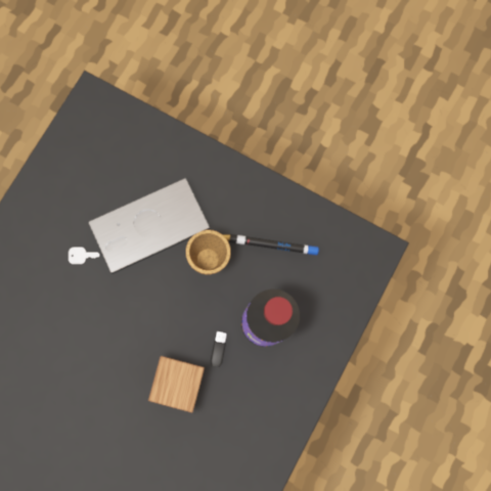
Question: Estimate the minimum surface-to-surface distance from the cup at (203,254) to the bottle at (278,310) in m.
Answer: 0.056

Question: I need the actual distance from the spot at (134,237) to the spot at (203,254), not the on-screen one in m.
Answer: 0.095

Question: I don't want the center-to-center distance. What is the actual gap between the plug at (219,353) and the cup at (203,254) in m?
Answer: 0.077

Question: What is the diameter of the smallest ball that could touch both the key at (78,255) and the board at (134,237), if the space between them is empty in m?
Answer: 0.005

